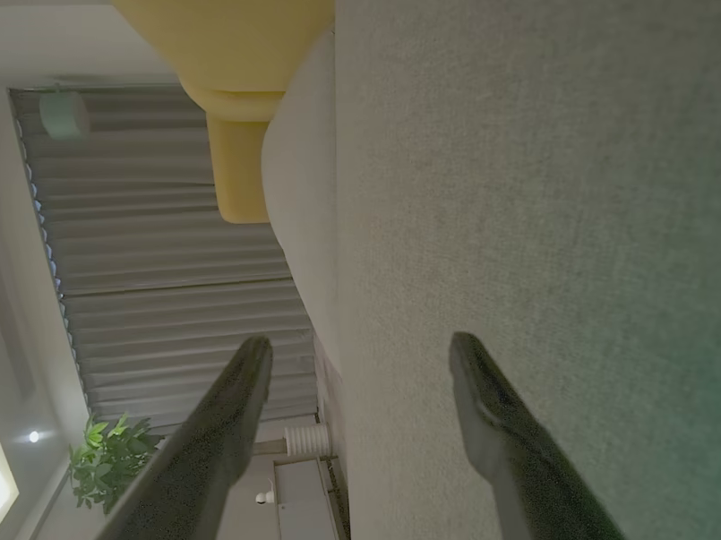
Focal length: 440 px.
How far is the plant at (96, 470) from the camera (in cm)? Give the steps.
Actual size ≈ 65.2 cm
Endpoints: (76, 500), (130, 423)
Apparent size = √((130 − 76)² + (500 − 423)²) = 94 px
Distance = focal length × actual size ÷ apparent size = 440 × 65.2 ÷ 94 = 305.2 cm
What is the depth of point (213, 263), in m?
3.76
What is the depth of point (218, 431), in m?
0.08
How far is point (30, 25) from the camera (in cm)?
165.4
